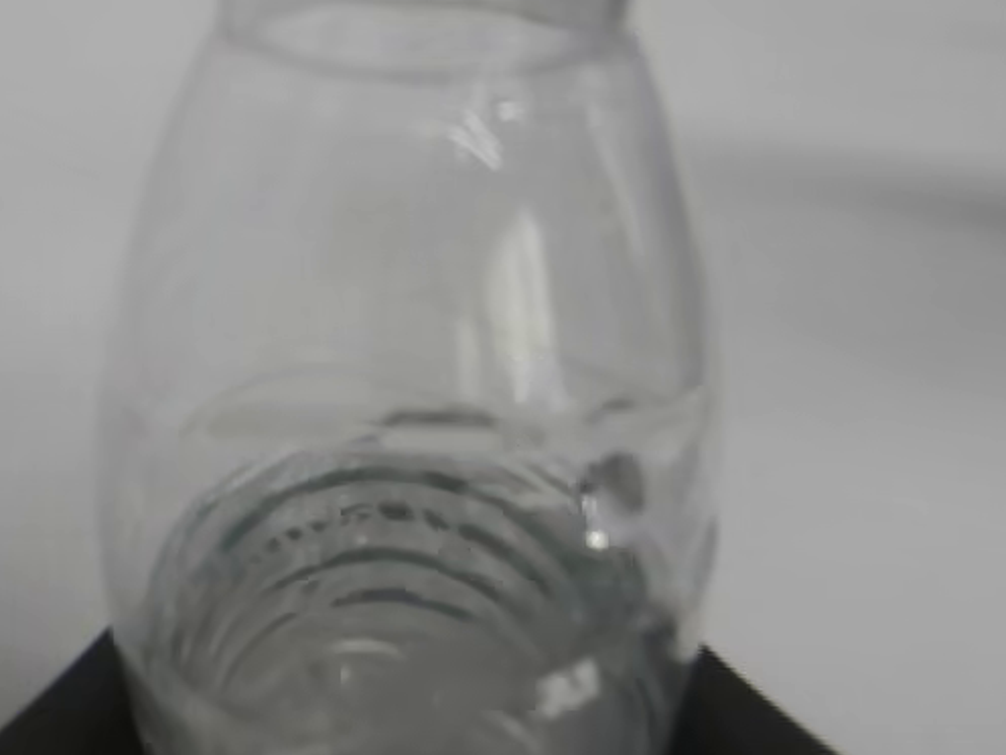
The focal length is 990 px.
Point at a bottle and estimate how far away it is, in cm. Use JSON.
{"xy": [414, 479], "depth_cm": 23.6}
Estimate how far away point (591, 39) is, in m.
0.445
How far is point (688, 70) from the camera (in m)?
0.432
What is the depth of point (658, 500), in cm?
23.3
